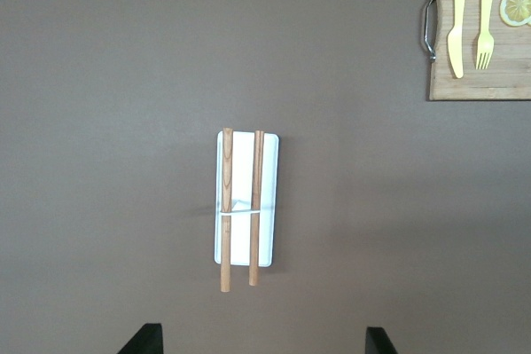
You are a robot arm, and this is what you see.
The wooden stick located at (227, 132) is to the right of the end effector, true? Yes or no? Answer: No
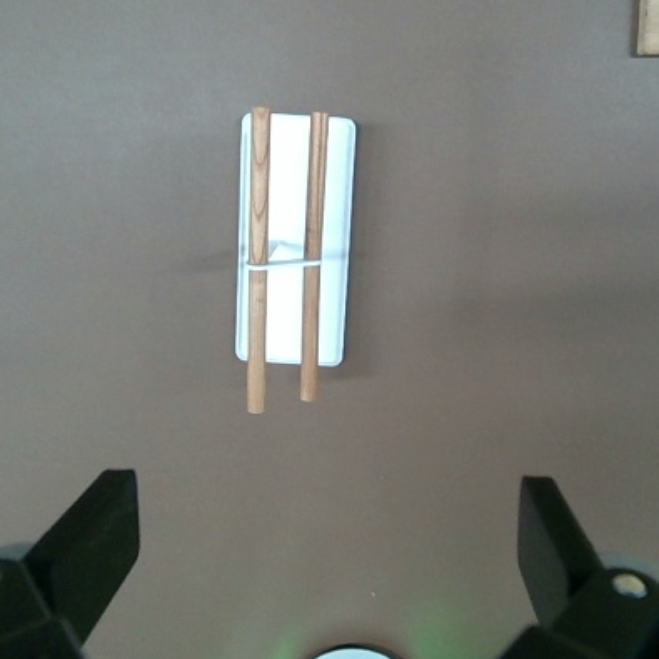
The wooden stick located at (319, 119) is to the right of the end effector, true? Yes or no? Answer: No
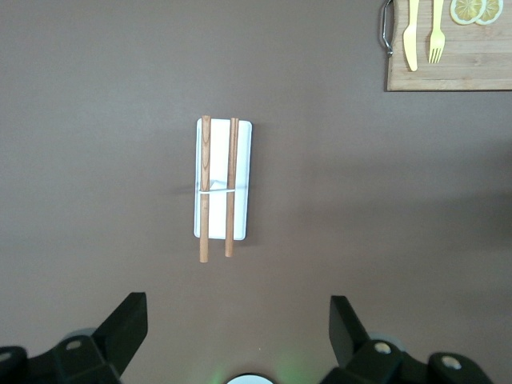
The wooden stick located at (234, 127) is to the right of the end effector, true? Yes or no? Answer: No
